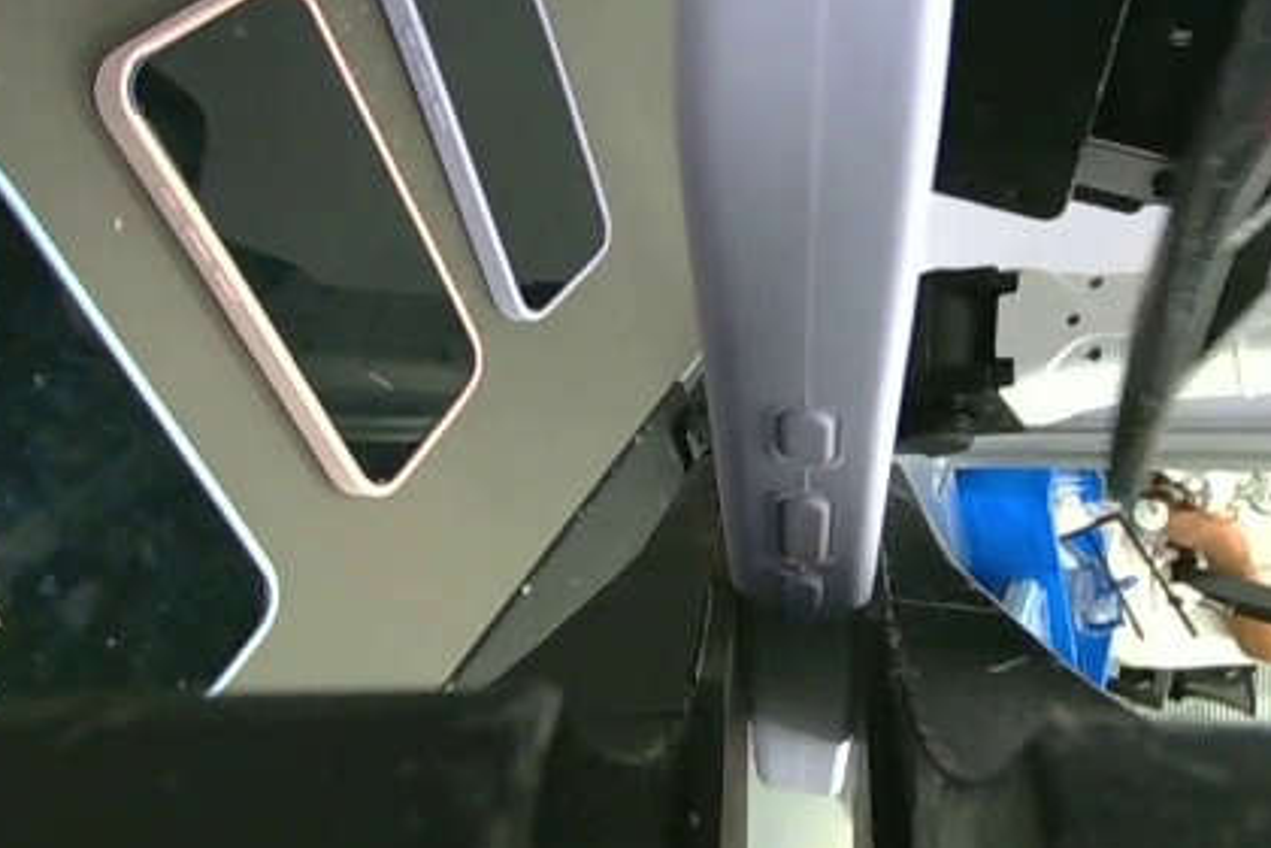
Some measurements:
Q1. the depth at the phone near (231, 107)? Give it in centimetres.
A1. It's roughly 32.1 centimetres from the lens.

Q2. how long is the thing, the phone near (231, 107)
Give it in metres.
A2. Looks like 0.154 metres.

